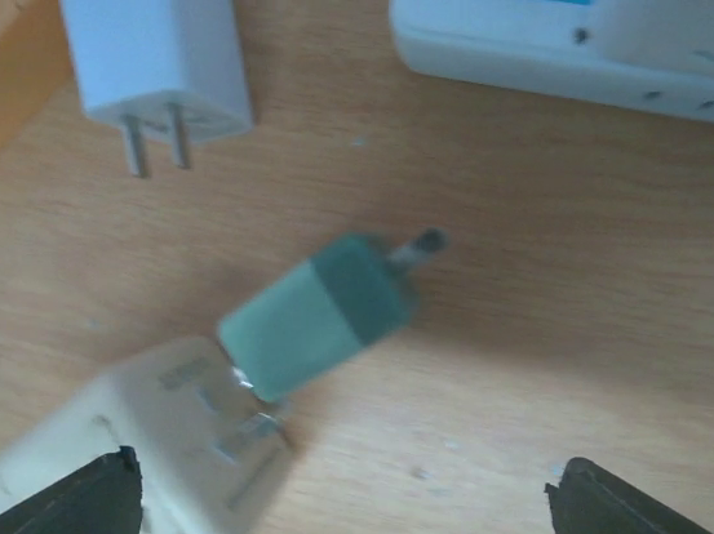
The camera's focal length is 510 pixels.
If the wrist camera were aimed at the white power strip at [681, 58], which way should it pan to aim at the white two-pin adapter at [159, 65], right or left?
left

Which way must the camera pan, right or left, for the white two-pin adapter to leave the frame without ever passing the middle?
right

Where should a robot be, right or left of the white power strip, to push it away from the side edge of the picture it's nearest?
right

